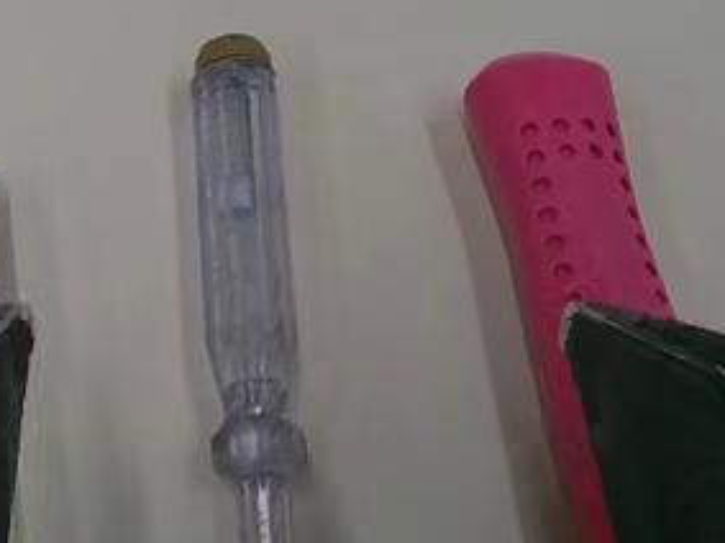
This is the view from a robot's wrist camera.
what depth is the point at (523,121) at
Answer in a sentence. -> Measured from the camera, the point at (523,121) is 16.1 centimetres away.
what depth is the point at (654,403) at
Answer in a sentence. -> Measured from the camera, the point at (654,403) is 8.8 centimetres away.
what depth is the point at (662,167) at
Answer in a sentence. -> Measured from the camera, the point at (662,167) is 17.3 centimetres away.
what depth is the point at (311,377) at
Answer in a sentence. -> Measured from the camera, the point at (311,377) is 14.5 centimetres away.
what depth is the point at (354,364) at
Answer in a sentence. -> Measured from the camera, the point at (354,364) is 14.8 centimetres away.
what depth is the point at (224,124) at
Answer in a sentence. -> Measured from the camera, the point at (224,124) is 15.7 centimetres away.
